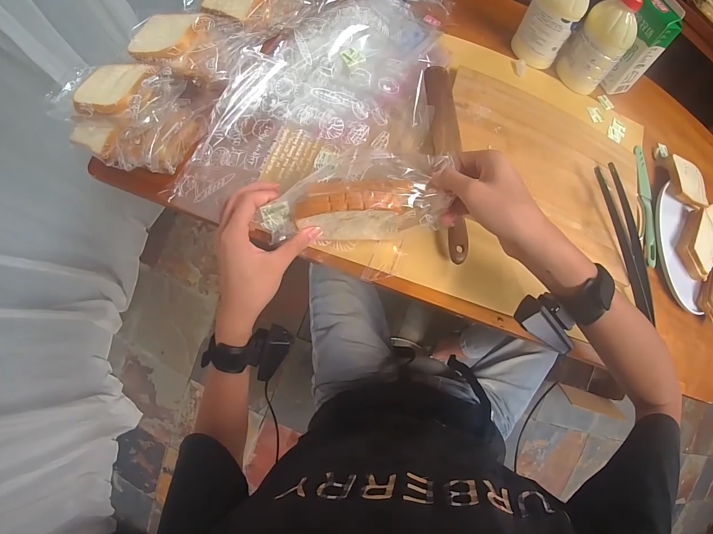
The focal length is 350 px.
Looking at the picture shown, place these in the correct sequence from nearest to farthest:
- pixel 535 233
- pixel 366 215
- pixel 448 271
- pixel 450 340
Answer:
pixel 535 233 < pixel 366 215 < pixel 448 271 < pixel 450 340

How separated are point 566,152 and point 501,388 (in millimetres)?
414

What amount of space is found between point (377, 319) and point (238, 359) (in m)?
0.33

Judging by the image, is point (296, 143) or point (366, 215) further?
point (296, 143)

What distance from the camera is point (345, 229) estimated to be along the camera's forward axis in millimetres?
354

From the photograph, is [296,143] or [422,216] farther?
[296,143]

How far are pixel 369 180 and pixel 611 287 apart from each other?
243 millimetres

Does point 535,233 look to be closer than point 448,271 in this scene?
Yes

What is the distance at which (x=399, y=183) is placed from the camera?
31.3cm

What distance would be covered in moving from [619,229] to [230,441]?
579mm

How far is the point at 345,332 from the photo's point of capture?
571mm

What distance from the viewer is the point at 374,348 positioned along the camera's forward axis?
1.920 ft

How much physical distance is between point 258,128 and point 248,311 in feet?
0.77

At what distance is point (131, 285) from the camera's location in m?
1.12

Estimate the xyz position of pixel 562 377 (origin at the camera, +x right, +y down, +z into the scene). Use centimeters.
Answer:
(60.6, 32.2, 84.5)

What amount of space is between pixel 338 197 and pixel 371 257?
96mm

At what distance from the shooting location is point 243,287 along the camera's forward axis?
0.33 metres

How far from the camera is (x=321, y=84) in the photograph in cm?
41.3

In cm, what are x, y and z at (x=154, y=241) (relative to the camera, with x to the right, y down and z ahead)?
(-76.8, -9.8, 115.3)

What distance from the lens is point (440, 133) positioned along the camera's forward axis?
1.250ft

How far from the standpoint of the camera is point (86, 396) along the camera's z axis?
965 millimetres

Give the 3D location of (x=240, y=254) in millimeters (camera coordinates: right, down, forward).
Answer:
(-111, -12, 318)

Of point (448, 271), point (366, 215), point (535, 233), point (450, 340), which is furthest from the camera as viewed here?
point (450, 340)
